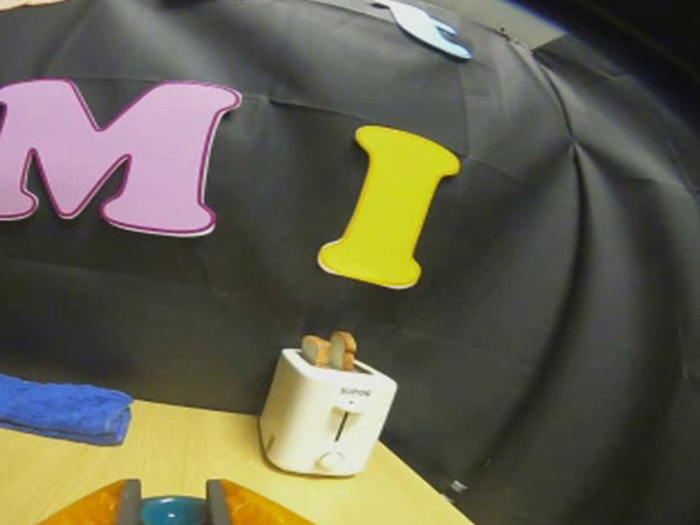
The spot at (292, 239) appears at a camera distance of 548 mm.
The estimated depth of the spot at (343, 273) from the camera is 585 mm.
Out of the spot at (185, 339) and the spot at (87, 304), closest to the camera is the spot at (87, 304).
